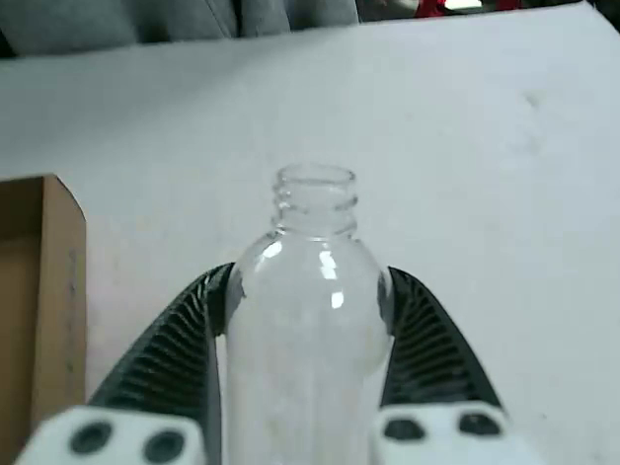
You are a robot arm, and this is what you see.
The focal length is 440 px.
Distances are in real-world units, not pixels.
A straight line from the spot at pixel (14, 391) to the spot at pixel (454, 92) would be 41.7 centimeters long.
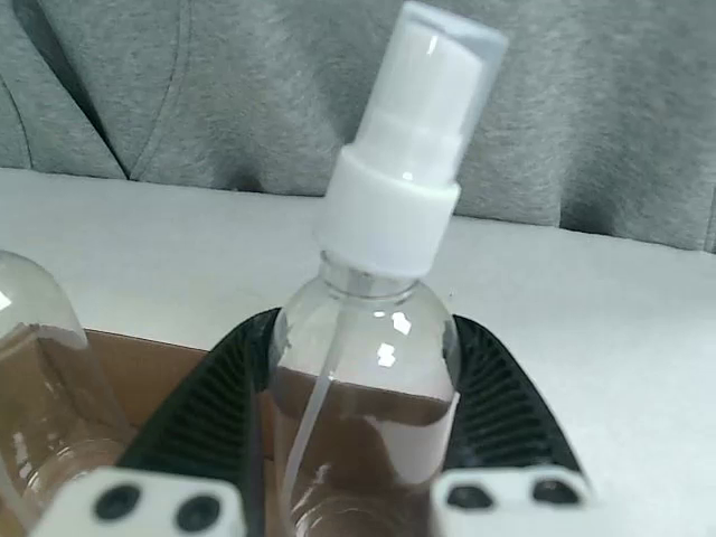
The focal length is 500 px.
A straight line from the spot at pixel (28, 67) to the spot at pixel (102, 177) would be 9.4 centimeters long.
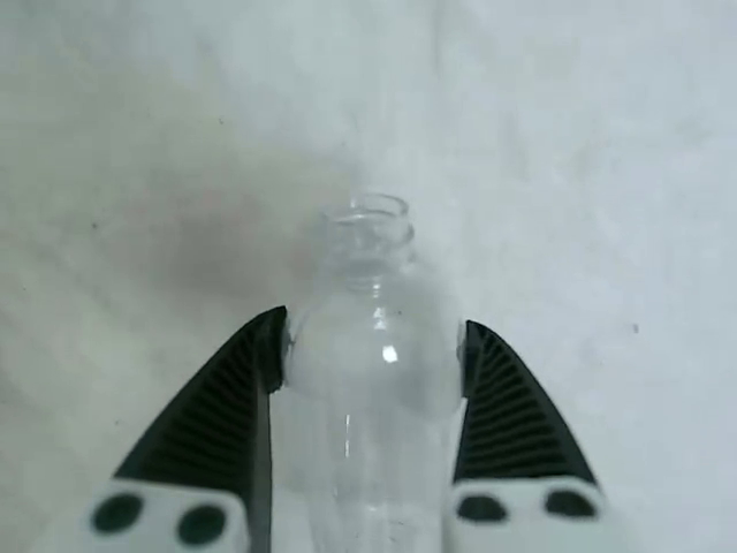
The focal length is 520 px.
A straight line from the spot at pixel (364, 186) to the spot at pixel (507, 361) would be 5.1 centimeters long.
